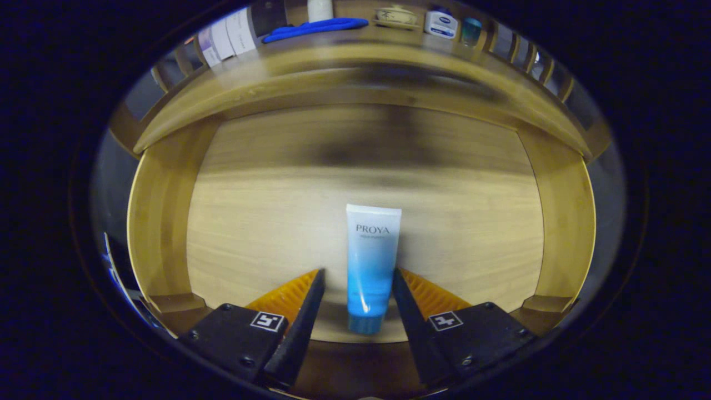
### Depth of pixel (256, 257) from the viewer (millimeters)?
167 mm.

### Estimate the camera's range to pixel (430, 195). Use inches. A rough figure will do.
7 in.

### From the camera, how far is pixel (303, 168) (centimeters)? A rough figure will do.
19 cm.

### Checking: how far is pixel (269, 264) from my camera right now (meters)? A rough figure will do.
0.17 m.

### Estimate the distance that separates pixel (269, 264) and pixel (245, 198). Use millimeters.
92 mm.

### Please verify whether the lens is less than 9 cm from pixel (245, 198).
No.

